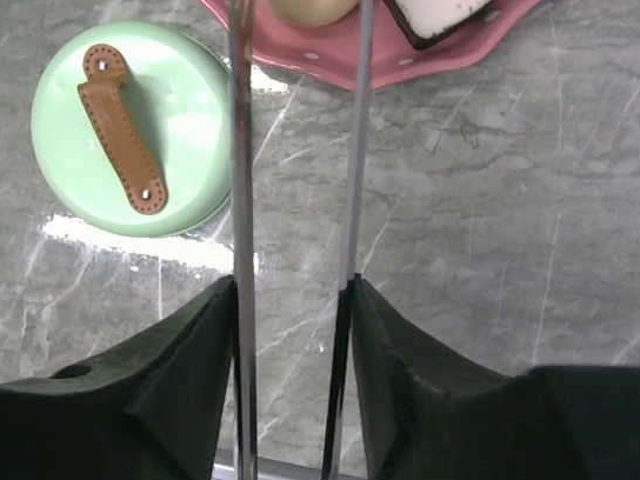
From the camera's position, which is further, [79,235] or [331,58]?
[79,235]

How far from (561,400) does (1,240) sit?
30.1 centimetres

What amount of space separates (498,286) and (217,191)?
152 mm

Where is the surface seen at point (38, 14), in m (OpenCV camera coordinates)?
(-0.149, -0.119, 0.236)

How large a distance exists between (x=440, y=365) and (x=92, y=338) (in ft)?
0.793

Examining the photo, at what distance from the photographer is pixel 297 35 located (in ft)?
0.723

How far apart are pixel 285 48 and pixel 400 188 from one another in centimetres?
8.9

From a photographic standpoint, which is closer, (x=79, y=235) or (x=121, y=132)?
(x=121, y=132)

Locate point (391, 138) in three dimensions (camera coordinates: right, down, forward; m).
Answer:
(0.036, -0.052, 0.234)

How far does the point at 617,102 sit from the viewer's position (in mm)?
225

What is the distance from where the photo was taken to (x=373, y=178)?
23.8 cm

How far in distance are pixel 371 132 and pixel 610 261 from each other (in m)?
0.138

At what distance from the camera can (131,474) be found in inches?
2.52

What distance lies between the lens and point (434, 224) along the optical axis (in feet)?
0.788

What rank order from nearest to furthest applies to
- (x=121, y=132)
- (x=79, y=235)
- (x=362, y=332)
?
(x=362, y=332) < (x=121, y=132) < (x=79, y=235)

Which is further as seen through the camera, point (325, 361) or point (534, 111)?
point (325, 361)

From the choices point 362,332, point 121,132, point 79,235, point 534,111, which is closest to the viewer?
point 362,332

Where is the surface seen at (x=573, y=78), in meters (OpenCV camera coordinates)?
(0.123, -0.079, 0.224)

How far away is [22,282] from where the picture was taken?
0.858 feet

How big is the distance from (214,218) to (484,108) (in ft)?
0.489

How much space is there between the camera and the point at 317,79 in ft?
0.760

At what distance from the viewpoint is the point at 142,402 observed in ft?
0.206

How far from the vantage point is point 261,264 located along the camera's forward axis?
0.250m
